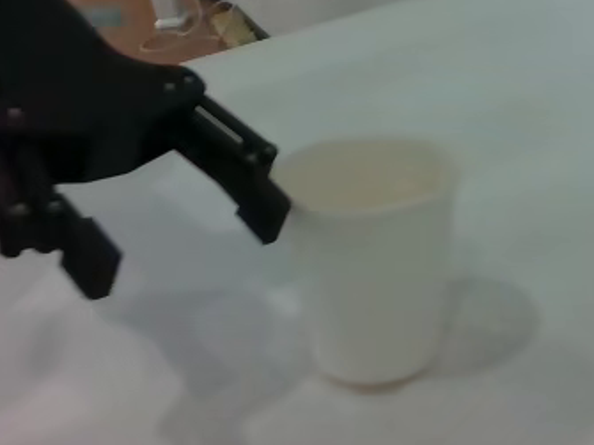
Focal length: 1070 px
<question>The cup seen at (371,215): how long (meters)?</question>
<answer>around 0.10 meters</answer>
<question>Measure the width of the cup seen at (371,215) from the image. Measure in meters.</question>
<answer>Close to 0.06 meters.</answer>
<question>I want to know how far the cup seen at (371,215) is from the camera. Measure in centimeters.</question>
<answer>Roughly 37 centimeters.</answer>
